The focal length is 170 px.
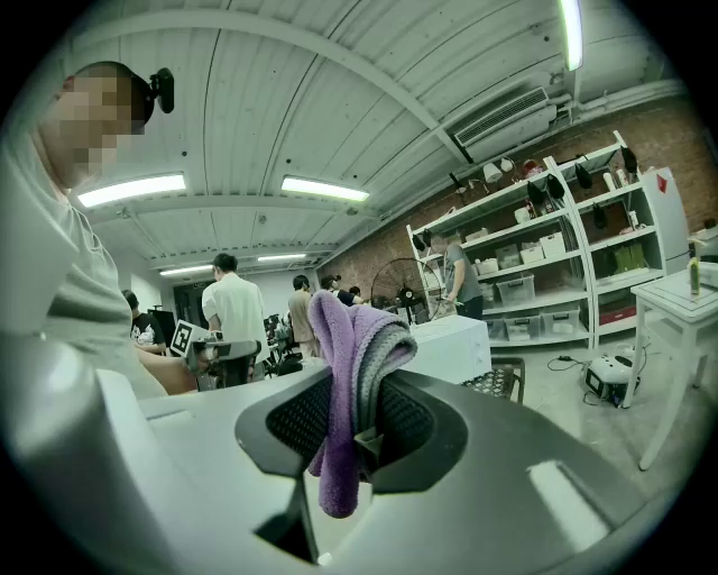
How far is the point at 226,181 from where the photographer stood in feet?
5.063

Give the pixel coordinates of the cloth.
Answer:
(346, 388)

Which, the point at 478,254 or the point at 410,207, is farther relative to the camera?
the point at 410,207

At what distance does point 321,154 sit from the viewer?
1.662 metres

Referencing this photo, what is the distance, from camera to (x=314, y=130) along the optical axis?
4.323ft

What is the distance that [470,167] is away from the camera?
1.875 metres

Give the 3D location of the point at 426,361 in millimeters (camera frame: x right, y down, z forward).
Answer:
(284, 315, 619)

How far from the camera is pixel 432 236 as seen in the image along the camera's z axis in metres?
2.026

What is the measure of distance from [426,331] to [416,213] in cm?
262.7

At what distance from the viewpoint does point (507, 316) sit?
1528mm

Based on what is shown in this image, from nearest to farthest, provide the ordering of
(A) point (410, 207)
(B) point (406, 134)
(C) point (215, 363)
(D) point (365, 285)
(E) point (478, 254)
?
(C) point (215, 363), (B) point (406, 134), (E) point (478, 254), (A) point (410, 207), (D) point (365, 285)

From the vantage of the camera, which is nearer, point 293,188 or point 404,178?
point 293,188

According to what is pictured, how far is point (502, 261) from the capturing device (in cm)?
150.2

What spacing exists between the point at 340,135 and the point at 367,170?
29.31 inches

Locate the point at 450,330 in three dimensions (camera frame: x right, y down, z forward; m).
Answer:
(0.400, 0.203, 0.652)

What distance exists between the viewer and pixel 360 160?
1.894 meters

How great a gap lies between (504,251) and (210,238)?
4.529 metres

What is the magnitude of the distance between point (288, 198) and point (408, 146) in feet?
5.947
